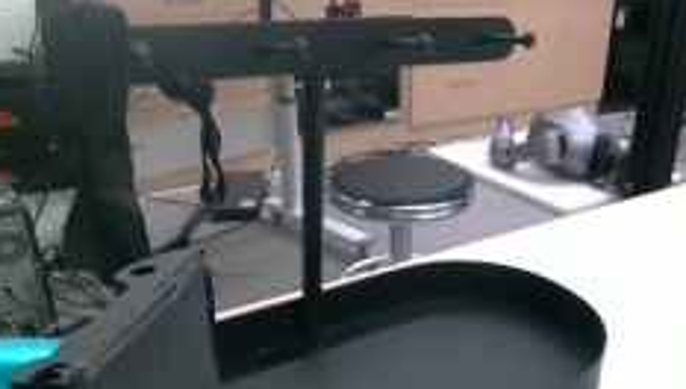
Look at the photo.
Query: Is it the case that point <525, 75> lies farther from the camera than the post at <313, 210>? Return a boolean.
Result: true
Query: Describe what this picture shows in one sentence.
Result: A black stand with pegs along its crossbar and a tray-like base sits on a white surface, with dark fabric hanging from the bar and a round stool, cabinets and robotic-looking equipment behind it.
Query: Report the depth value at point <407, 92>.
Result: 3.01 m
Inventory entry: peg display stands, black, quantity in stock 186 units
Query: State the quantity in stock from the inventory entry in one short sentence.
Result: The quantity in stock is 186 units.
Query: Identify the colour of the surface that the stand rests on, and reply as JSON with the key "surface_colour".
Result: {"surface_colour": "white"}
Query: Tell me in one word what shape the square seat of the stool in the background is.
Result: Round
